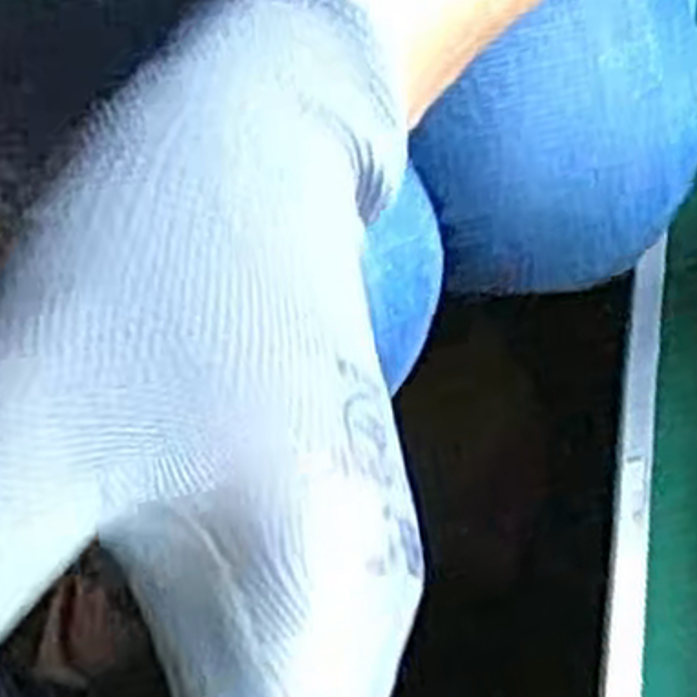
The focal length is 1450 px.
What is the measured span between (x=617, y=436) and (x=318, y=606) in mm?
215

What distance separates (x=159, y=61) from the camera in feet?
0.80

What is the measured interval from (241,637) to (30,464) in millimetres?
38

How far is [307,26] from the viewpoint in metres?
0.25

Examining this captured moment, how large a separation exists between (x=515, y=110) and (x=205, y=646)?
0.19 m

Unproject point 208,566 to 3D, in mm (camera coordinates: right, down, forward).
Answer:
(-19, 31, 213)

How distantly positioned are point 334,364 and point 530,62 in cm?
15.5

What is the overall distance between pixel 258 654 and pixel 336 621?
12mm

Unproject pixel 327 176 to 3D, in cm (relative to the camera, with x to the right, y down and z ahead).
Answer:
(-0.3, -2.9, 24.5)

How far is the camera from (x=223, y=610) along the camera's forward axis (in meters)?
0.21

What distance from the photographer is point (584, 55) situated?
1.167 ft

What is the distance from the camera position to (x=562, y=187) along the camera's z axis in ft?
1.23

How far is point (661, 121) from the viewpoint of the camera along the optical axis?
368 millimetres

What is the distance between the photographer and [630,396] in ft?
1.36

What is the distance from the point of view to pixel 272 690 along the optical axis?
0.689ft

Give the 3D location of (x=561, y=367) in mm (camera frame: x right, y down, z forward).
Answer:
(65, 6, 440)

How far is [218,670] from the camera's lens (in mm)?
212
